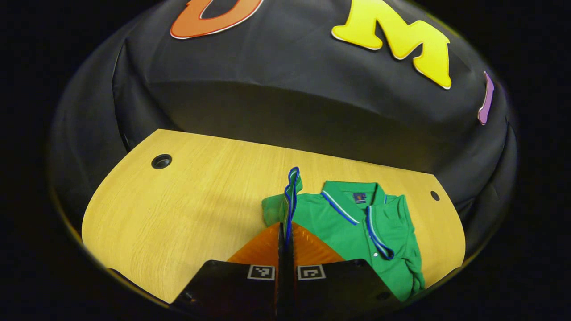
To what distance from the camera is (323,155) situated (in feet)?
1.261

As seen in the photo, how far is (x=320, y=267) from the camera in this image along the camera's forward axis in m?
0.059

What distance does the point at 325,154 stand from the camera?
1.262 ft

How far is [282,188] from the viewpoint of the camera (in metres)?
0.285

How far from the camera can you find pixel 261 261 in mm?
73

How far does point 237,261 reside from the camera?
70 mm
